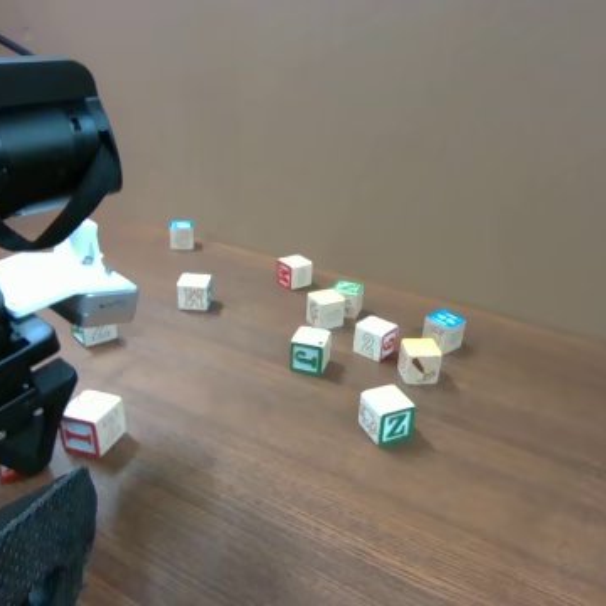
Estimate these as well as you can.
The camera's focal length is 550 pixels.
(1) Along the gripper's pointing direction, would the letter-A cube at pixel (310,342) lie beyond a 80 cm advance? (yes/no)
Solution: No
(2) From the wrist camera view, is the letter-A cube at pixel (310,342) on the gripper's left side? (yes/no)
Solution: Yes
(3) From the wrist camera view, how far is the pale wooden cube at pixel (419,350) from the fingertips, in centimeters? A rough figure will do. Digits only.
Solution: 38
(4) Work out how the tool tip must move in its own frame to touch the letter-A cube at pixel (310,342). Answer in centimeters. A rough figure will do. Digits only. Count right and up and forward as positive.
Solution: (-5, -16, 34)
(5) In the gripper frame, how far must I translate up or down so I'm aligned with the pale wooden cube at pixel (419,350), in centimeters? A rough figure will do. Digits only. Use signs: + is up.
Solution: -16
